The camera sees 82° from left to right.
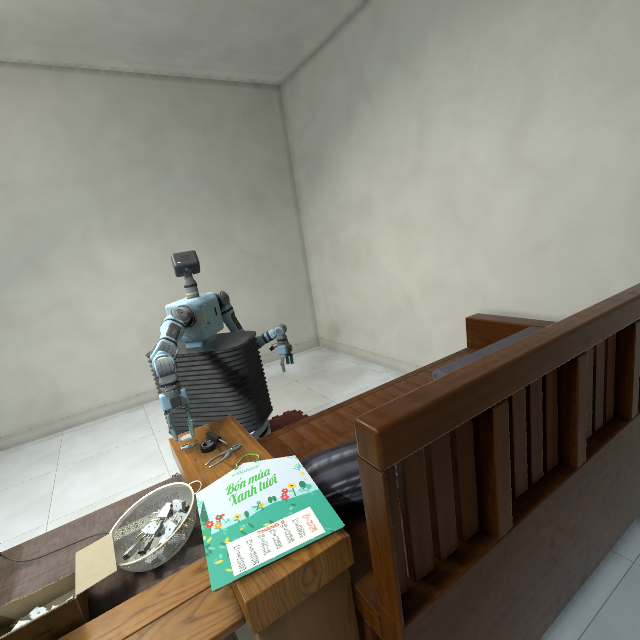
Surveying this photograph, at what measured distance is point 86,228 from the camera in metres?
2.777

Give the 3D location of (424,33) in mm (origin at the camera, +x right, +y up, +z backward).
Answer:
(598, 1638, -2084)

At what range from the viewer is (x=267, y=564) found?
0.734 m

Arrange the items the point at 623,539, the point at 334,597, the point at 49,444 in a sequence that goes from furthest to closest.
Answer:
the point at 49,444 > the point at 623,539 > the point at 334,597

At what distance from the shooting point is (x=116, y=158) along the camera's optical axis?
2828 mm

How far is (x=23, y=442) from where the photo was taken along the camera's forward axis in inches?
106.80

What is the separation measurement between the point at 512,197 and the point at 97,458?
2903mm

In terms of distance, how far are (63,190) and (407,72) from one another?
2526 mm

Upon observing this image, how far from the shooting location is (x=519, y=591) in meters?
0.910

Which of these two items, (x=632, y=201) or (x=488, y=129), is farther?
(x=488, y=129)

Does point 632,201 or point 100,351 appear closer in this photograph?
point 632,201

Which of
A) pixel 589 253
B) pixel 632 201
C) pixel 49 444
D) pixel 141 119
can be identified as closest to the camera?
pixel 632 201

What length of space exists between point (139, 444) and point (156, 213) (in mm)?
1816

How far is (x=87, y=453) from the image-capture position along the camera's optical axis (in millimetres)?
2425

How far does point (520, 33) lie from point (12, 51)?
300.2cm

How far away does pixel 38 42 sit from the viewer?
2.292m

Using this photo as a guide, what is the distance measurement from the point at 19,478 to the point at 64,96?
8.558 ft

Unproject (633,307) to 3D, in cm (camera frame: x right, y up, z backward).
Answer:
(93.9, 3.7, -109.1)

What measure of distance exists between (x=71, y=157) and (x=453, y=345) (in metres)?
3.058

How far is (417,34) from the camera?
2.123 m

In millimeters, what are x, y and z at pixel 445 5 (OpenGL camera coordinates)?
(669, 1677, -1944)

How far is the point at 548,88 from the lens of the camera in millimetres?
1643

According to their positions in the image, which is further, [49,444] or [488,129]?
[49,444]
